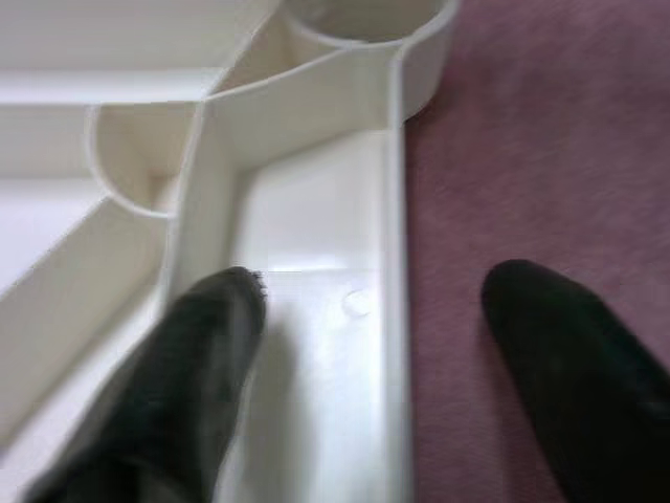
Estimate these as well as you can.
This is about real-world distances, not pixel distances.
point 452,157 to point 276,191 dist: 2 inches
viewer distance to point 239,483: 4 inches
farther item, point 375,377 vs point 465,186: Point 465,186
3D distance between point 207,159 and point 239,483: 3 inches
lens-to-point 276,191 distance: 5 inches
point 374,132 z-depth: 5 inches
range to point 207,159: 5 inches
